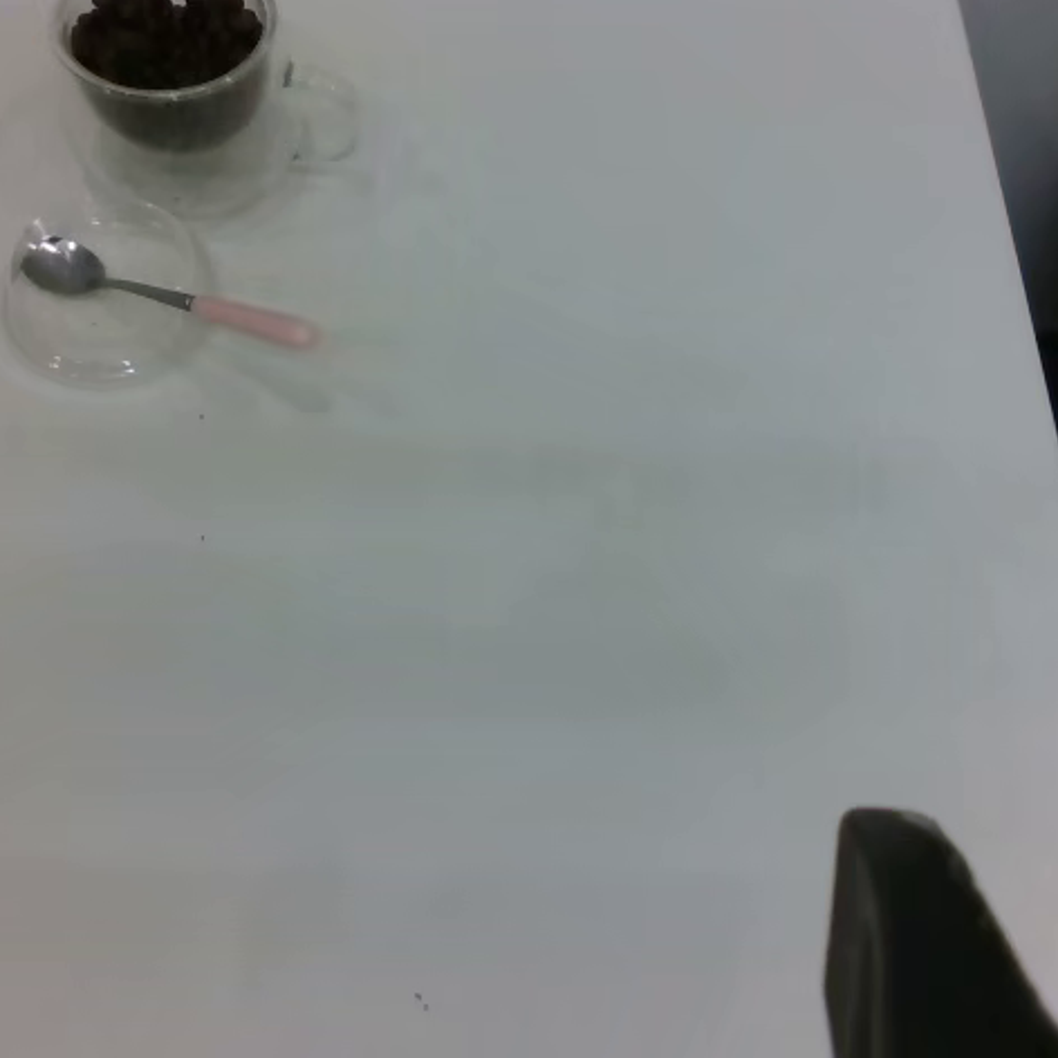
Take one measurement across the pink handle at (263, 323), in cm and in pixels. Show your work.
Physical size: about 5.3 cm
Edge pixels: (192, 303), (317, 339)
Size in pixels = sqrt((317 - 192)^2 + (339 - 303)^2) = 130 px
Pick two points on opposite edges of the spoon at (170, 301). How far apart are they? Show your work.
Physical size: about 12.2 cm
Edge pixels: (23, 253), (303, 346)
Size in pixels = sqrt((303 - 23)^2 + (346 - 253)^2) = 295 px
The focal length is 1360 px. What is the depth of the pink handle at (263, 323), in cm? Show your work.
Distance from the camera = focal length * physical size / size in pixels = 1360 * 5.3 / 130 = 55.4 cm
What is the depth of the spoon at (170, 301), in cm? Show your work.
Distance from the camera = focal length * physical size / size in pixels = 1360 * 12.2 / 295 = 56.2 cm
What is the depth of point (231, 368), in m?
0.55
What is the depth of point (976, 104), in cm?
63.4
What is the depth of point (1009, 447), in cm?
54.7
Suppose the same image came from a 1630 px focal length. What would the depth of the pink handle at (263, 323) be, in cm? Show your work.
Distance from the camera = focal length * physical size / size in pixels = 1630 * 5.3 / 130 = 66.5 cm
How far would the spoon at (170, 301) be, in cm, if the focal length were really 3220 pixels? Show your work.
Distance from the camera = focal length * physical size / size in pixels = 3220 * 12.2 / 295 = 133.2 cm
